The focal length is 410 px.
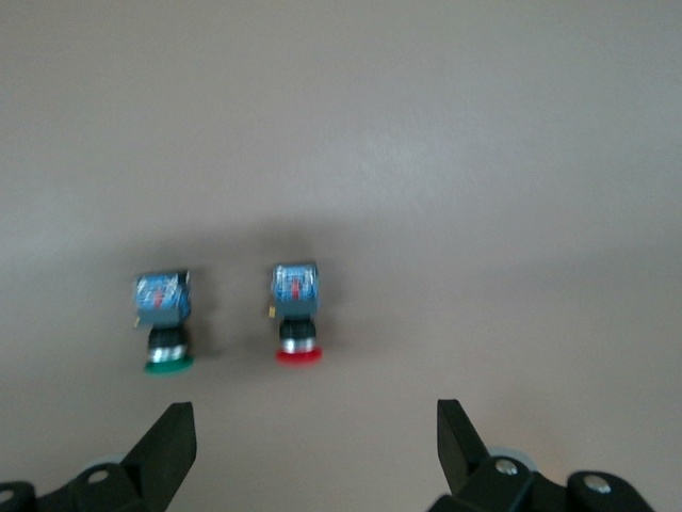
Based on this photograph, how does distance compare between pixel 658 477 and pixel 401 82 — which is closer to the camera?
pixel 401 82

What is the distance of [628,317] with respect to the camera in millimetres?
363

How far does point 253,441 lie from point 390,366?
0.14 m

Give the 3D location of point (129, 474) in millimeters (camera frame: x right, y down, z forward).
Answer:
(-58, 59, 111)

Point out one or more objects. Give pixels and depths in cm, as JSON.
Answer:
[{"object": "red button", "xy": [295, 316], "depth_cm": 33.6}]

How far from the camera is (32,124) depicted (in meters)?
0.33

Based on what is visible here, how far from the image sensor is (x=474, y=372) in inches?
14.35

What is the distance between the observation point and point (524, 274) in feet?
1.16

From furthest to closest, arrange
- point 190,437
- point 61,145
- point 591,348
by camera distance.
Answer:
point 591,348 > point 61,145 > point 190,437

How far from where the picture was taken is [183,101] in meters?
0.33

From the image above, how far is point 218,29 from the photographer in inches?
12.72

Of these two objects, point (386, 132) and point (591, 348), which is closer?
point (386, 132)

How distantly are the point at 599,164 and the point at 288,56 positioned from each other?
0.27 metres

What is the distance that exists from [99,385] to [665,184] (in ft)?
1.70

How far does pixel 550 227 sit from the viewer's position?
13.80 inches

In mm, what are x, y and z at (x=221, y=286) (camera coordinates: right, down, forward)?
(-104, 24, 349)

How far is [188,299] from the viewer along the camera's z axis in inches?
13.48

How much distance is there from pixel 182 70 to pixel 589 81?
0.33 metres
